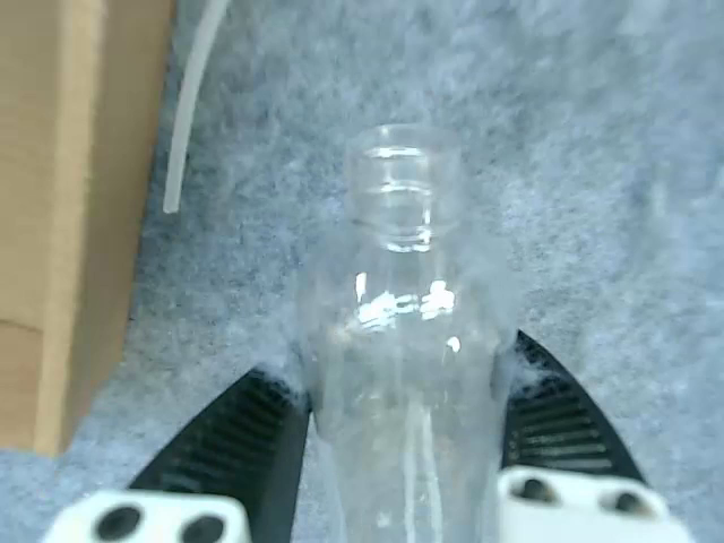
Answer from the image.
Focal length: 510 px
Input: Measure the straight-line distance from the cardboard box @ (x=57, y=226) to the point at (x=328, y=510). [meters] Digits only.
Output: 0.146
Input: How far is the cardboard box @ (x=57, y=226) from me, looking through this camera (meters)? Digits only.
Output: 0.091
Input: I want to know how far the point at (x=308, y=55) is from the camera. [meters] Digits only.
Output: 0.113
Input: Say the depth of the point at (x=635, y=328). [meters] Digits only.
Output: 0.148
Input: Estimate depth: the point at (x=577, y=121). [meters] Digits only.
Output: 0.119
